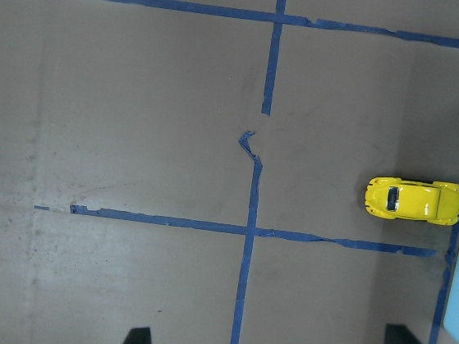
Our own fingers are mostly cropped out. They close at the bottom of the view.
Measured along the approach axis, the fingertips are short of the car by 25 cm.
With the gripper as reference, the car sits to the right.
In the gripper's frame, the car sits relative to its pointing line, up or down, at 3 cm up.
